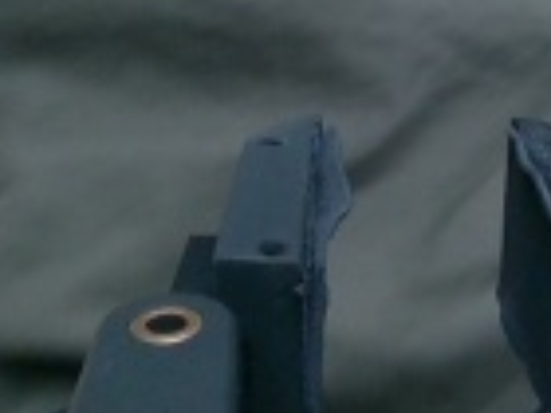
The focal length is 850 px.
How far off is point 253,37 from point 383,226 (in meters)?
0.045

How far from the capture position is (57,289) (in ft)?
0.505

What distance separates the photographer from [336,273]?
0.537 ft

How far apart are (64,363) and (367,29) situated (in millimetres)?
87

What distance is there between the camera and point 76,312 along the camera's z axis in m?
0.152

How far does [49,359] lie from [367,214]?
65mm

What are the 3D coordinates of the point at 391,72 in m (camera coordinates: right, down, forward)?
(0.025, -0.028, 0.177)

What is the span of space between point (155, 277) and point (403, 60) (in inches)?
2.71

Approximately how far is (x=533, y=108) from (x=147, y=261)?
0.094m

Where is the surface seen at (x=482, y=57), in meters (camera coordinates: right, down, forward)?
(0.047, -0.034, 0.187)

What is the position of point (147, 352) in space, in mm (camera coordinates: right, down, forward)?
(-10, 12, 72)

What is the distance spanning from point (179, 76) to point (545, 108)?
84 mm

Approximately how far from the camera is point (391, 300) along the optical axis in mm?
162

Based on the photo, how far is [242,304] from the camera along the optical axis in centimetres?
8.0

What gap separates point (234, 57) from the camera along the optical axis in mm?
167

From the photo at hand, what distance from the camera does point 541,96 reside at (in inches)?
7.55

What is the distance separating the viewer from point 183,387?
6.7cm

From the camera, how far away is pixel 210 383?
68 millimetres
